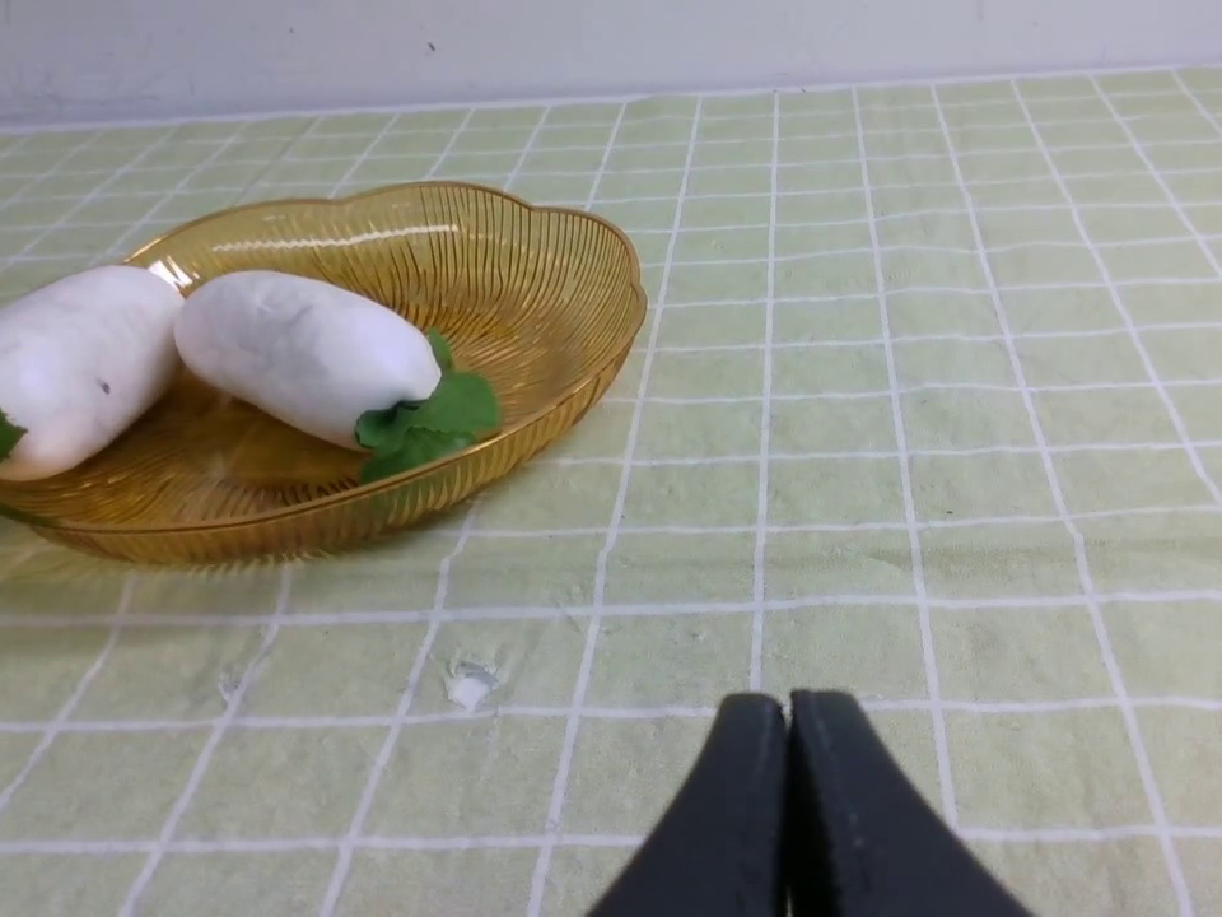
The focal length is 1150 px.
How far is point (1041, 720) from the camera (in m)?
0.299
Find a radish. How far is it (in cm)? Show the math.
Pixel: (298, 345)
Endpoints: (299, 428), (379, 304)
Apparent size = √((379 - 299)² + (428 - 304)²) = 148 px
Actual size ≈ 5.1 cm
Distance from the camera = focal length · actual size / apparent size = 1150 · 5.1 / 148 = 39.6 cm
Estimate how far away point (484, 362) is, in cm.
46.7
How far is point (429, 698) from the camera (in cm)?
31.8
